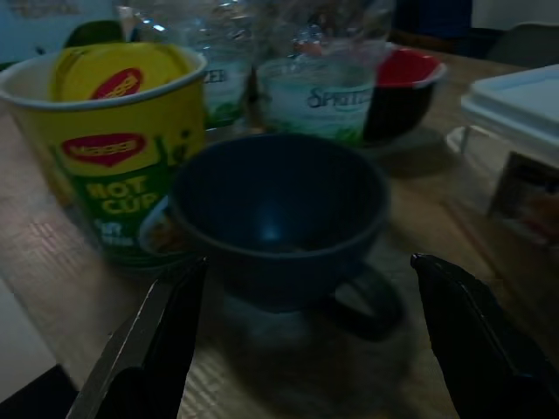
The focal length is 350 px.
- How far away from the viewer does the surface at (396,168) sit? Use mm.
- Roughly 316 mm from the viewpoint.
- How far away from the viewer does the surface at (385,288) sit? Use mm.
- Roughly 203 mm from the viewpoint.
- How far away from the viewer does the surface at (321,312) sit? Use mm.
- Roughly 190 mm from the viewpoint.
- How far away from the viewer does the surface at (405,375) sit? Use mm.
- Roughly 164 mm from the viewpoint.
